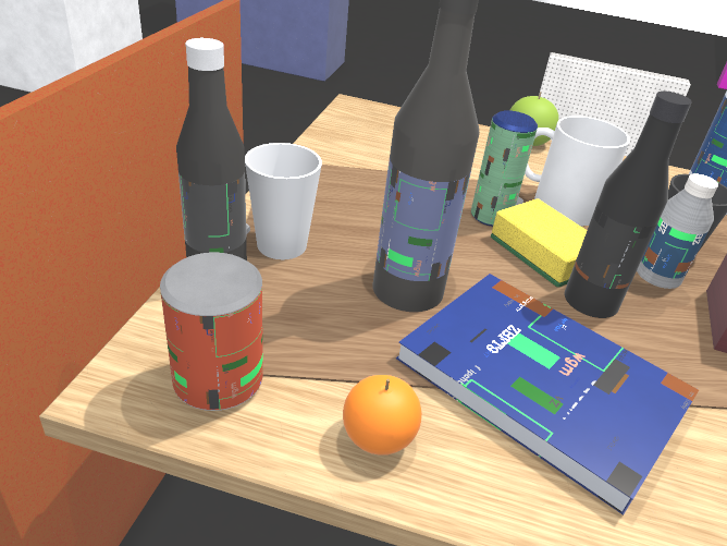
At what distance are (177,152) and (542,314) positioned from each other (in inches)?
14.84

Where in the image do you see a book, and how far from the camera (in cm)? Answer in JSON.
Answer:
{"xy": [552, 386], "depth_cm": 53.9}

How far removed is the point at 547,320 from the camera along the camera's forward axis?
0.61 meters

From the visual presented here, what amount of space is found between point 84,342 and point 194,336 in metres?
0.48

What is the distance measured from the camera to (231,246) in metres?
0.62

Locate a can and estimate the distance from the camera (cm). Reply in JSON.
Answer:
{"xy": [213, 329], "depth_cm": 45.5}

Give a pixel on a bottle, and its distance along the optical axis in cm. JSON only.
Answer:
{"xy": [210, 159], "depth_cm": 55.4}

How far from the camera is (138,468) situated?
1.12 metres

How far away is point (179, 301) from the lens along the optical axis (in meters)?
0.45

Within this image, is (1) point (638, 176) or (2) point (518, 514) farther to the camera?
(1) point (638, 176)

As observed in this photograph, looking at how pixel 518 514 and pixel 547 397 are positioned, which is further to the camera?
pixel 547 397

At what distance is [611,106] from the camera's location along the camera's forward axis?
2.36 metres

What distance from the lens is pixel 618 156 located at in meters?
0.75

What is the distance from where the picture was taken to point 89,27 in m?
2.42

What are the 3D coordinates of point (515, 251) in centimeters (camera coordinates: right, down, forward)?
(17.8, -2.6, 72.9)

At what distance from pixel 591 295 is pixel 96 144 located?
60.8 cm

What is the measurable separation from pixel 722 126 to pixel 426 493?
0.65 metres

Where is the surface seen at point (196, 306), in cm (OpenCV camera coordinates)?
(-11.8, 2.4, 44.7)

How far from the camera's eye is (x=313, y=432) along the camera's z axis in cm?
50.8
